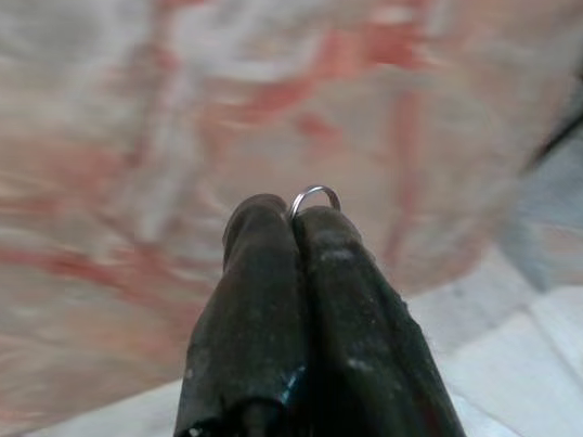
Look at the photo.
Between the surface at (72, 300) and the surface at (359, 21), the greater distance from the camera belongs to the surface at (72, 300).
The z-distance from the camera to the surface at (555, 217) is 974 mm.
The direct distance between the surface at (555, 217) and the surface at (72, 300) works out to 974 mm.
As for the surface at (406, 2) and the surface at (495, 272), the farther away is the surface at (495, 272).
